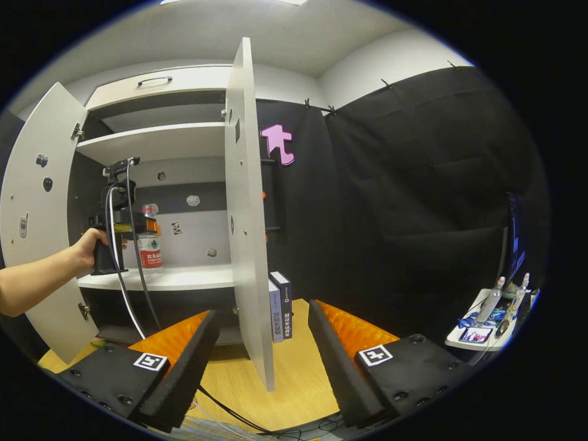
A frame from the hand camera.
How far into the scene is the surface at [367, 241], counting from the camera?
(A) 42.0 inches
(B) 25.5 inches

(A)

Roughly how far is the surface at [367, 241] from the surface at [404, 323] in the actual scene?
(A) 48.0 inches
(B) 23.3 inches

(B)

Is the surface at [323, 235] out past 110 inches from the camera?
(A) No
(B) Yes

(A)

